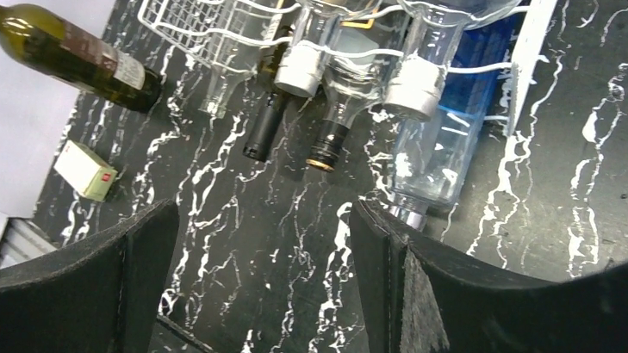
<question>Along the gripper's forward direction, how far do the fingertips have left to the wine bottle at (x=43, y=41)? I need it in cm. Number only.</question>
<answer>31.0</answer>
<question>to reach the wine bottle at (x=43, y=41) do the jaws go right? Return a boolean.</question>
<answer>False</answer>
